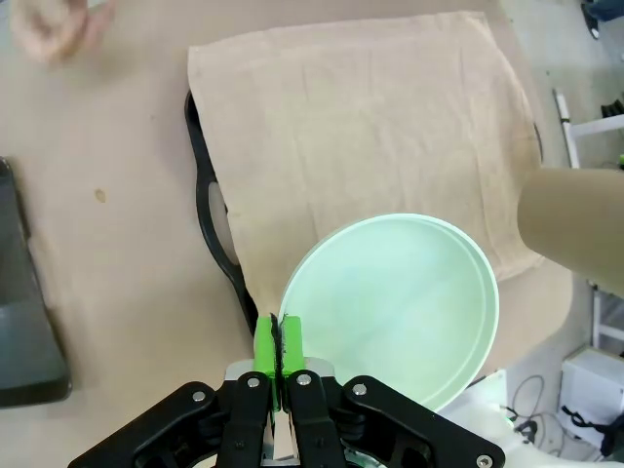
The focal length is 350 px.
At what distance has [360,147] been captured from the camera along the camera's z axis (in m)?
0.364

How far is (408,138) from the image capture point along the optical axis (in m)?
0.374

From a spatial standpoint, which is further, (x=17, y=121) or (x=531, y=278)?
(x=531, y=278)

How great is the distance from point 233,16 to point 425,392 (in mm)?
401

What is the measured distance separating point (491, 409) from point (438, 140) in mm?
503

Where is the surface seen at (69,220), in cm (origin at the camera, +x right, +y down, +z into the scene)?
(-25.9, -2.0, 31.8)

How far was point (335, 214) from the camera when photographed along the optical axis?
363 millimetres

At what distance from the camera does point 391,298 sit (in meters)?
0.177

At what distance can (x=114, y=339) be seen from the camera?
33.6 cm

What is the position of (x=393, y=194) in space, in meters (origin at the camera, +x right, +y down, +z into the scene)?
(0.089, -0.048, 0.374)

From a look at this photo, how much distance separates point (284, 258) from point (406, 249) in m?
0.199

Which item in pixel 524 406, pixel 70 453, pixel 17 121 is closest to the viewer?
pixel 17 121

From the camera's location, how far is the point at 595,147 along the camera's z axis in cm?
157.4

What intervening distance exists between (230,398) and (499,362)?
18.02 inches

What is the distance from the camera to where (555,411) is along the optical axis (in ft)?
5.304

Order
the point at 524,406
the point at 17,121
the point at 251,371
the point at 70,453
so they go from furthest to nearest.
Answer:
1. the point at 524,406
2. the point at 70,453
3. the point at 17,121
4. the point at 251,371

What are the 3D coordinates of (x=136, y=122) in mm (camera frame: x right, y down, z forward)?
(-183, -122, 326)

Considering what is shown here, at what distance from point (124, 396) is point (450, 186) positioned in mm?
451

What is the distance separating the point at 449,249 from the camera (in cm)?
17.0

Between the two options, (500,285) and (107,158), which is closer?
(107,158)

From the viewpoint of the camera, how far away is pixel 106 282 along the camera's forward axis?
331mm

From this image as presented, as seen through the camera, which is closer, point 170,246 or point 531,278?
point 170,246

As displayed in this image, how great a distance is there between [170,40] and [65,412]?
1.507ft
